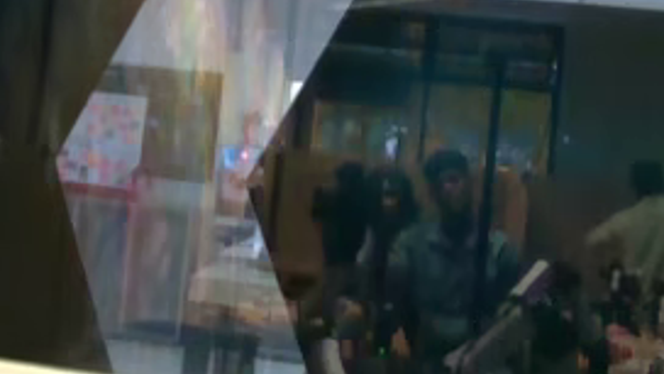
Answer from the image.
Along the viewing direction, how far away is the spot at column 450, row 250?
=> About 31.7 inches.
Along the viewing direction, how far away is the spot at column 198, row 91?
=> About 31.9 inches.
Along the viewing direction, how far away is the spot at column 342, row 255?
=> About 31.8 inches.
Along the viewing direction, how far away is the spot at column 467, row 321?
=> About 31.7 inches.
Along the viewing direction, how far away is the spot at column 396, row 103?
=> About 31.7 inches.
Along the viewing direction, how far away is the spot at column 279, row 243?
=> About 31.9 inches.
